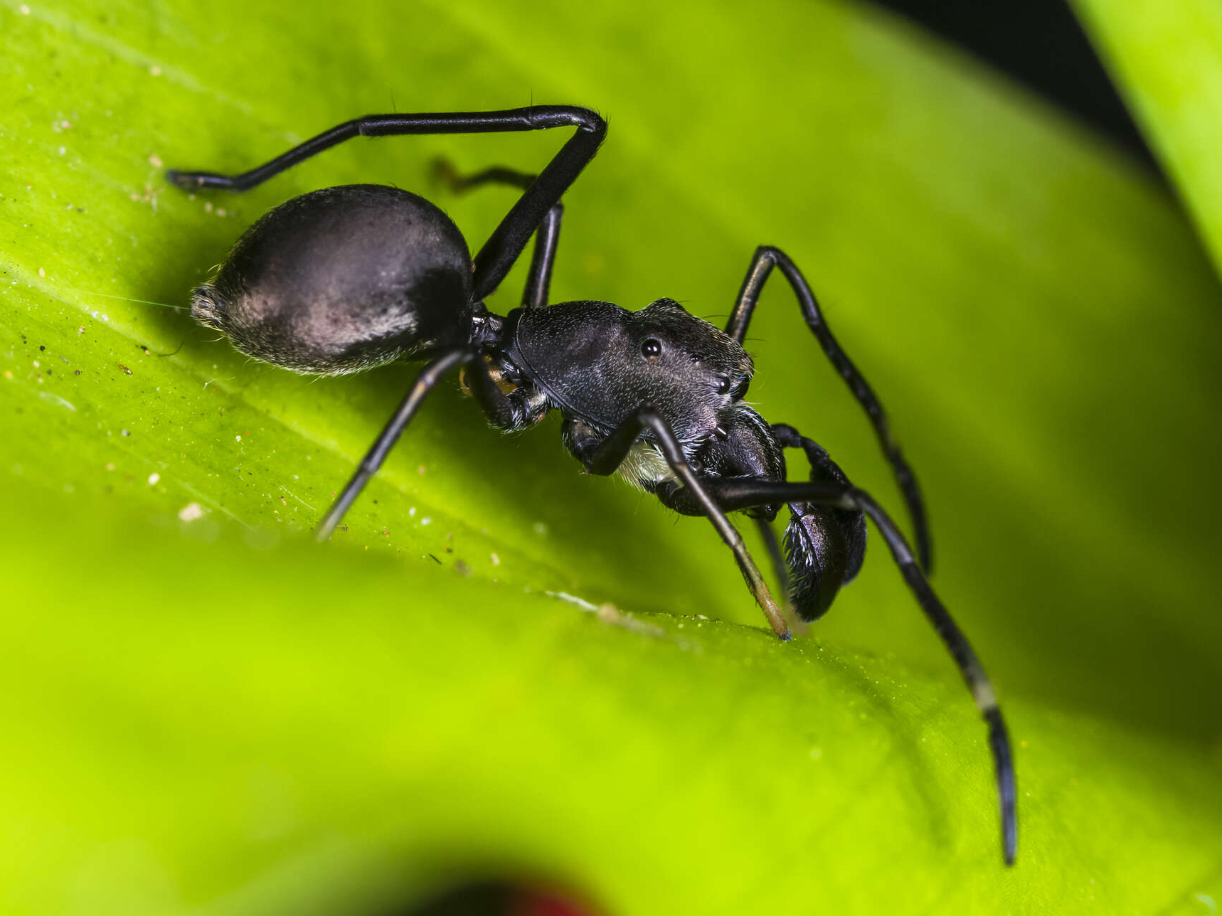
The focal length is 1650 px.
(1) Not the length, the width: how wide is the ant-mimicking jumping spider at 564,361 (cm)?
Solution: 0.5 cm
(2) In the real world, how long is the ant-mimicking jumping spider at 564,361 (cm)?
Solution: 1.1 cm
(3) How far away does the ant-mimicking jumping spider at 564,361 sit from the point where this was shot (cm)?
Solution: 1.9 cm
